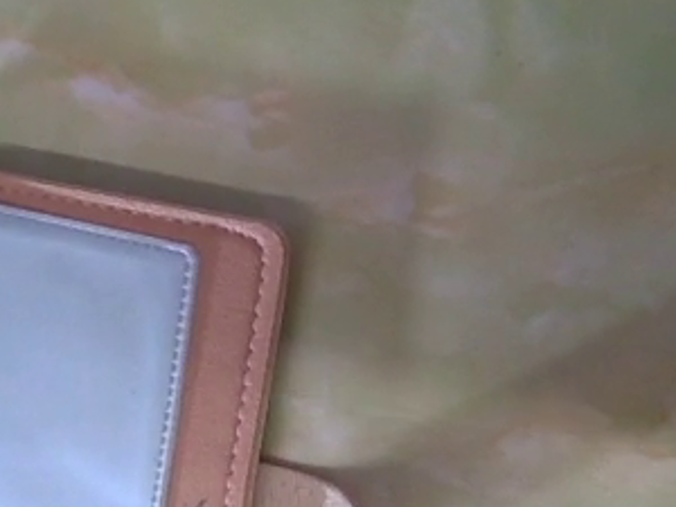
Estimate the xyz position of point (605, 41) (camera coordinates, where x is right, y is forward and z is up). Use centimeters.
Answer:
(3.9, 13.0, 3.1)

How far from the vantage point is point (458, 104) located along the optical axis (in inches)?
5.37

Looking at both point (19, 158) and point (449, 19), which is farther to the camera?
point (19, 158)

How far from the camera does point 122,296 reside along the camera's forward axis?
14.9 centimetres

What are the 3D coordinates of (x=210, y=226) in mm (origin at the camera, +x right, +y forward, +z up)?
(-21, 147, 4)

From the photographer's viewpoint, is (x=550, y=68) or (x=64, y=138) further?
(x=64, y=138)

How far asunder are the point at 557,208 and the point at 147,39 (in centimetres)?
7.3

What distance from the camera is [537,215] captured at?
0.442ft

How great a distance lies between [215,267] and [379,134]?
0.116 feet

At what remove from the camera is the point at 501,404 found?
0.14 meters

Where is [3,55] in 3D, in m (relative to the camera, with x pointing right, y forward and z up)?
(-0.059, 0.156, 0.035)

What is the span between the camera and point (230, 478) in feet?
0.49

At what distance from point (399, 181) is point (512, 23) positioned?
2.9 cm

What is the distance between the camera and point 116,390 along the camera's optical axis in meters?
0.15

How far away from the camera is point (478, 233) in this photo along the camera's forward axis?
0.14 metres

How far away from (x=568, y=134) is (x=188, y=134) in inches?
2.43

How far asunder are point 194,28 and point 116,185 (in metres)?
0.03

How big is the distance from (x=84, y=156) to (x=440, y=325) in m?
0.07

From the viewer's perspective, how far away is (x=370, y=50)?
0.456 feet

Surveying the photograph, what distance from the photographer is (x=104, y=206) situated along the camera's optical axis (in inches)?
5.94
